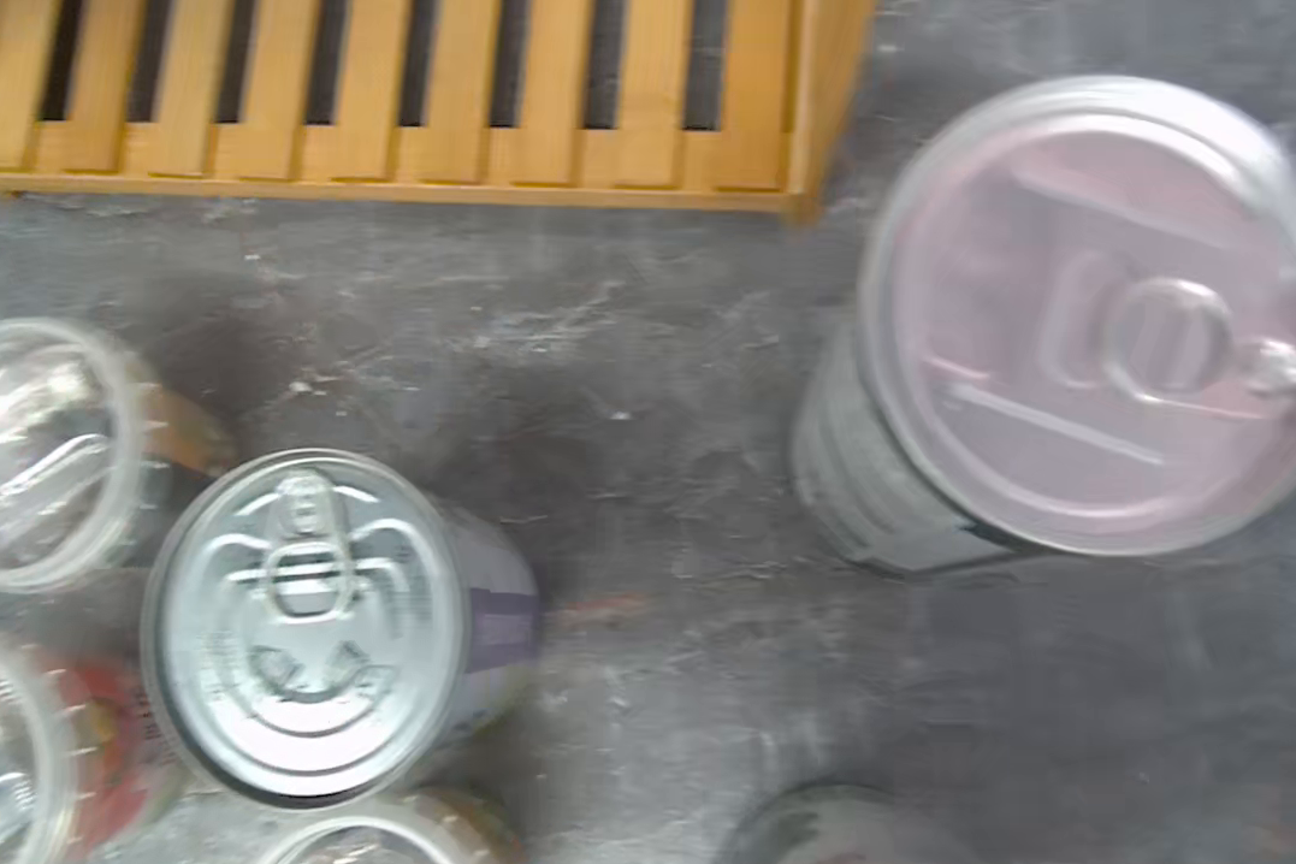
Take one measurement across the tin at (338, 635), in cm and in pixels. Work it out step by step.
True size ~ 7.7 cm
Opposite edges: (227, 476), (425, 760)
Size in pixels = sqrt((425 - 227)**2 + (760 - 476)**2) = 346 px
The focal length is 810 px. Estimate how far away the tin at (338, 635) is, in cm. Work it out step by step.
Depth = focal length * true size / size in pixels = 810 * 7.7 / 346 = 18.0 cm
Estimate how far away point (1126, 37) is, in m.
0.260
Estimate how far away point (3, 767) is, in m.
0.207
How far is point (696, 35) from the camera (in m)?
0.270
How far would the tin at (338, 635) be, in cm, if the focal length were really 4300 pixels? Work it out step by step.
Depth = focal length * true size / size in pixels = 4300 * 7.7 / 346 = 95.7 cm
